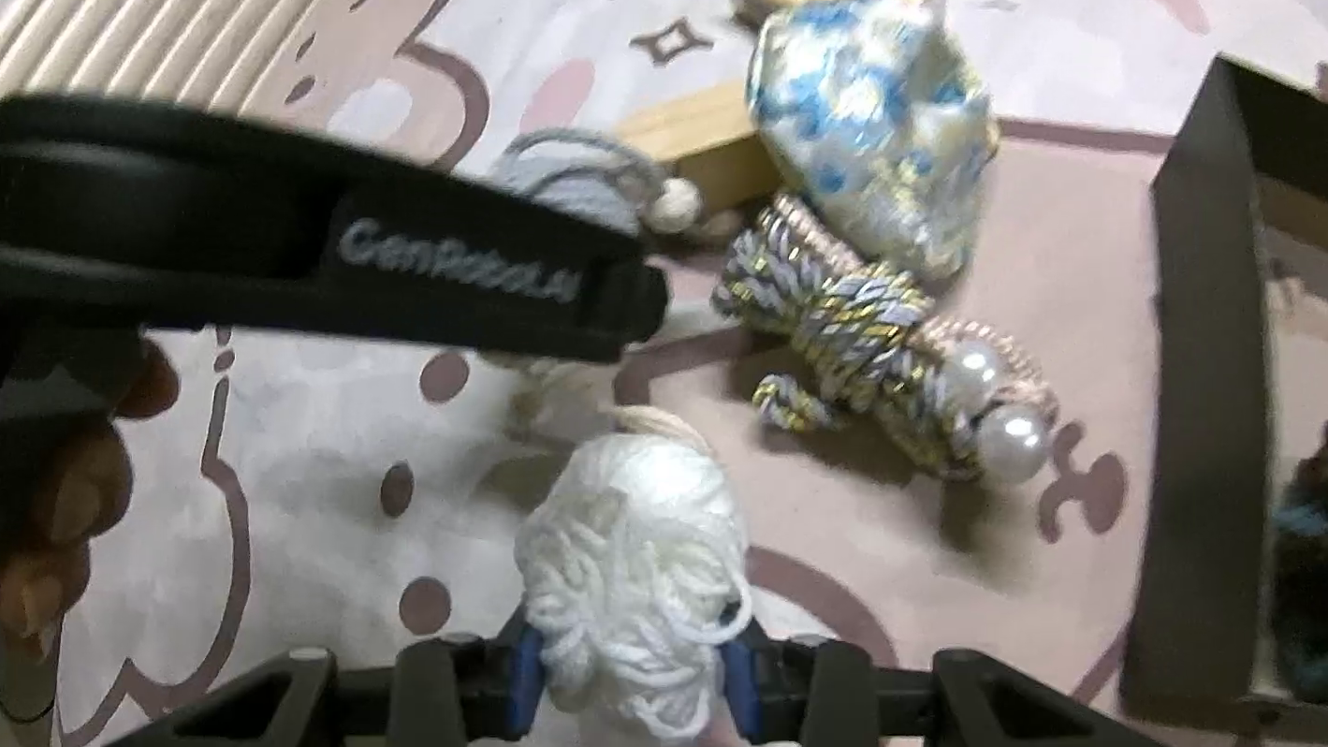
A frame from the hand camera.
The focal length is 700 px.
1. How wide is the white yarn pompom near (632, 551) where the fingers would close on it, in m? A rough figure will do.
0.05
